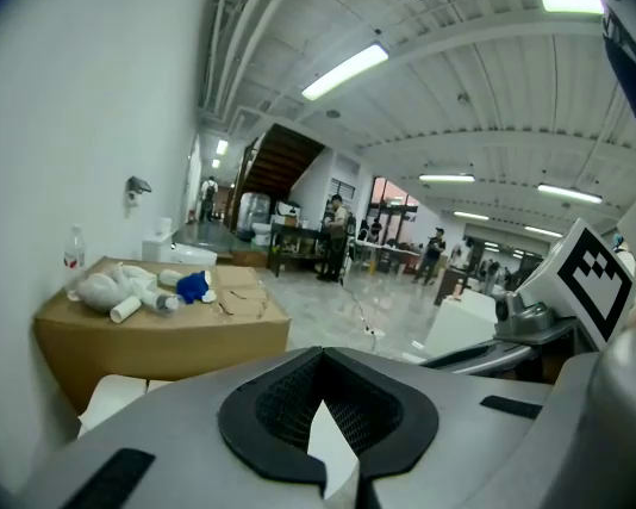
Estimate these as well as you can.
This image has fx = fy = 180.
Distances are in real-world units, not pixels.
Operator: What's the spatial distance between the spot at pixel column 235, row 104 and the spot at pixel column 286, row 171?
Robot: 2.04 m
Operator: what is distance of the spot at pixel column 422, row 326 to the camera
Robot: 2.08 m
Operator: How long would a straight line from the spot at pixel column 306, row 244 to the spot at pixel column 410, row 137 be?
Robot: 2.79 m
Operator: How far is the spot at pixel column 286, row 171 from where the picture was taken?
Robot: 4.19 m
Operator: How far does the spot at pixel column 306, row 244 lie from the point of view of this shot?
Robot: 3.56 m
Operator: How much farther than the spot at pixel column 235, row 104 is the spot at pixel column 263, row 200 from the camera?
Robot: 1.67 m
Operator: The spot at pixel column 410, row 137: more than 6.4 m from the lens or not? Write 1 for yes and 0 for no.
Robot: 0
